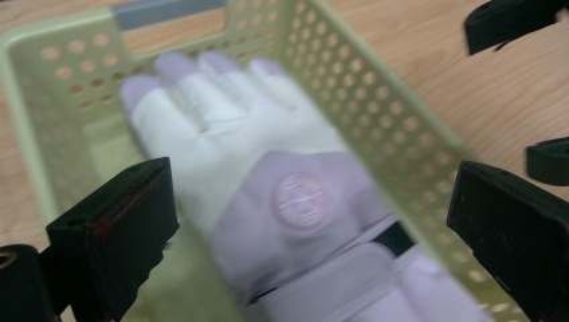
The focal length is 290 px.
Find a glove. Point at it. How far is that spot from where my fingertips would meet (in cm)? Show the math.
Where the fingertips would meet: at (309, 180), depth ≈ 11.4 cm
Glove: at (222, 126), depth ≈ 16.5 cm
Forward = object depth − fingertip depth = 16.5 − 11.4 = 5.1 cm
Right of the fingertips ≈ -4.5 cm
Down from the fingertips ≈ -2.7 cm
Straight-line distance = √(forward² + right² + down²) = √(5.1² + (-4.5)² + (-2.7)²) = 7.3 cm
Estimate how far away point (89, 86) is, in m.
0.211
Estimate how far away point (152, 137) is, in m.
0.167
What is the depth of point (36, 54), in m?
0.177
